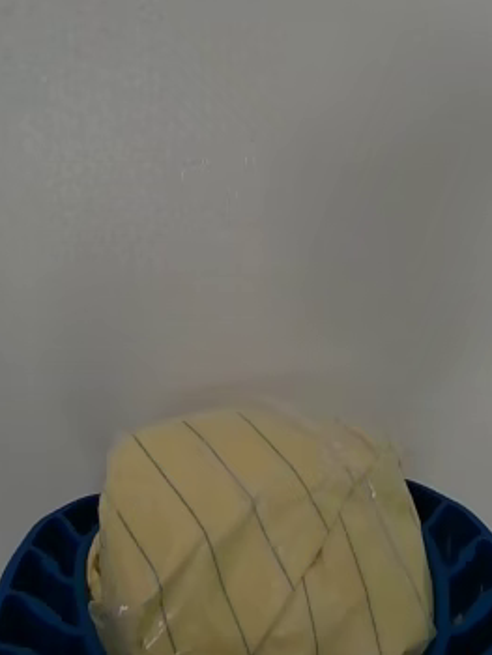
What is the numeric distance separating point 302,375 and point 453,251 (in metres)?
0.038

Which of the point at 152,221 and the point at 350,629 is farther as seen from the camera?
the point at 152,221

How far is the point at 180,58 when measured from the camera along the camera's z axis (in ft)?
0.431

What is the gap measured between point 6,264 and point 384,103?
0.077 m

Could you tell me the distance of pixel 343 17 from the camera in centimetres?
13.1

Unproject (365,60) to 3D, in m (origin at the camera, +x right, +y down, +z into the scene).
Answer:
(0.022, -0.049, 0.133)

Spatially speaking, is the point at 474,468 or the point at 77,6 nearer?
the point at 77,6

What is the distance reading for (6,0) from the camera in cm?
12.8

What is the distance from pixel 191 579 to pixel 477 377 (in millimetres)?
75

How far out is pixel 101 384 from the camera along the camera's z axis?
14.3 cm

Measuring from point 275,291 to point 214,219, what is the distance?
1.8cm

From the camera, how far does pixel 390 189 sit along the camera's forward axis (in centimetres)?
13.7

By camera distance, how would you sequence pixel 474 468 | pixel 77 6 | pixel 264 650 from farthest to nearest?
pixel 474 468, pixel 77 6, pixel 264 650

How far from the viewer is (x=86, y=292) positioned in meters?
0.139

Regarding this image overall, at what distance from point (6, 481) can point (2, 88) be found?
0.246ft

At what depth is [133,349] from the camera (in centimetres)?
14.2

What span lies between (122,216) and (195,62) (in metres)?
0.031

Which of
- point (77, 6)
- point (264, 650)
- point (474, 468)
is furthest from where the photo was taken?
point (474, 468)

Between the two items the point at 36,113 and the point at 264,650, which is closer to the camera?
the point at 264,650

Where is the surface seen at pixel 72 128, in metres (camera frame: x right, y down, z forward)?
(-0.032, -0.037, 0.133)

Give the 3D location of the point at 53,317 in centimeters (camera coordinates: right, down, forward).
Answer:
(-3.6, -0.2, 14.0)

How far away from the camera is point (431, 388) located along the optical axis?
0.477ft

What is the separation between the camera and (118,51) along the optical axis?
0.428 ft
